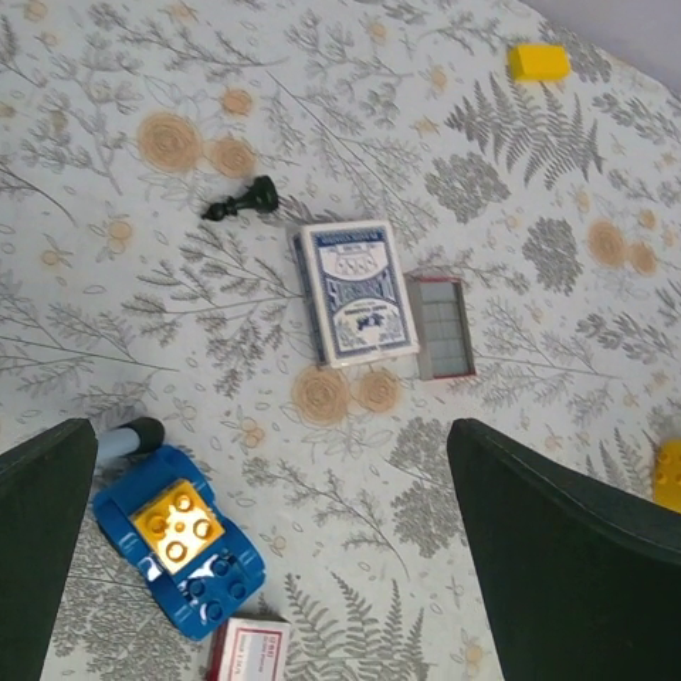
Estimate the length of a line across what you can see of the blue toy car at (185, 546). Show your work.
Actual size ≈ 9.4 cm
Edge pixels: (129, 472), (234, 610)
Size in the image = sqrt((234 - 129)^2 + (610 - 472)^2) = 173 px
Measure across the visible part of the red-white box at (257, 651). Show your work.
Actual size ≈ 4.0 cm
Edge pixels: (213, 647), (285, 654)
Size in the image = sqrt((285 - 213)^2 + (654 - 647)^2) = 72 px
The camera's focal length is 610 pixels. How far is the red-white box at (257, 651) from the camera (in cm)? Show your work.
Distance from the camera = focal length * actual size / size in the image = 610 * 4.0 / 72 = 33.9 cm
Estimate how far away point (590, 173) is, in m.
0.50
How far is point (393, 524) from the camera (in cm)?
39.0
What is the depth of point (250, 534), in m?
0.36
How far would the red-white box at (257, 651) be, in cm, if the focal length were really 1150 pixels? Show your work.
Distance from the camera = focal length * actual size / size in the image = 1150 * 4.0 / 72 = 63.9 cm
